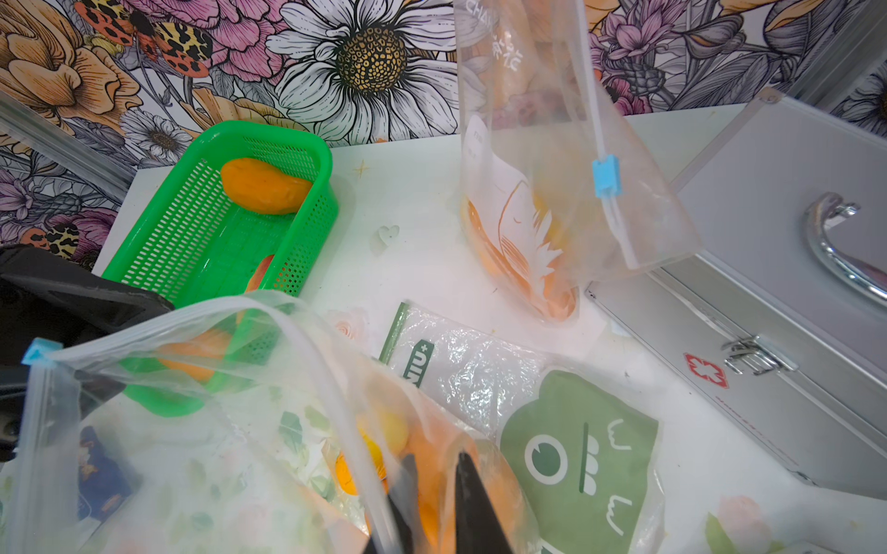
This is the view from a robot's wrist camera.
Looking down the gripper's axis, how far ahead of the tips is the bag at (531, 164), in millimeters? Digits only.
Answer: 181
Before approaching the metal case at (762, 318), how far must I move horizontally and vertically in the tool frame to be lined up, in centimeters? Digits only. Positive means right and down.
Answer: [22.3, 2.3]
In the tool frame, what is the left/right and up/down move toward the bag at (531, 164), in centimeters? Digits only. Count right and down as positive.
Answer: [6.9, -6.3]
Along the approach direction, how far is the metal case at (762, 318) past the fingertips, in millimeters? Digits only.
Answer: 121
